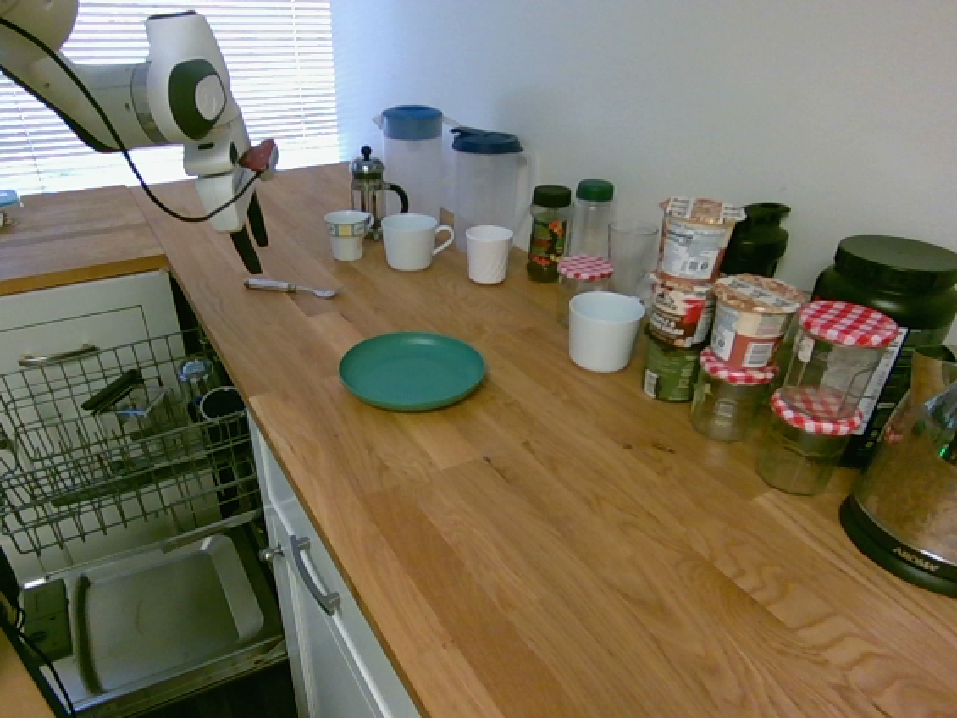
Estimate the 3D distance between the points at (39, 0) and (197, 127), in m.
0.236
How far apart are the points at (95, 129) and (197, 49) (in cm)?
15.6
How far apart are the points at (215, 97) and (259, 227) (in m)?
0.263
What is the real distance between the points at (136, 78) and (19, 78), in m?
0.119
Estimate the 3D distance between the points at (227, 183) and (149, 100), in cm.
13.7
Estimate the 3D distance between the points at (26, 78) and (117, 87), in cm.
9.9
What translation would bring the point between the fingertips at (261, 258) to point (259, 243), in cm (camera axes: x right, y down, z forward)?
-0.9, -3.1, 2.5
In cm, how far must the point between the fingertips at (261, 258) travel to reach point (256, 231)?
4.8
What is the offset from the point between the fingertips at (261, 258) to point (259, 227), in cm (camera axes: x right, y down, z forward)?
-0.4, -5.0, 0.7
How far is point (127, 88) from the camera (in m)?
0.750
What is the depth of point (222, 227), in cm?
89.1
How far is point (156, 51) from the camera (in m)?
0.761
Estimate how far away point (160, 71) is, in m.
0.743
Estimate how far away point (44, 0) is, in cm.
55.2
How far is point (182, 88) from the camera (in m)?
0.748
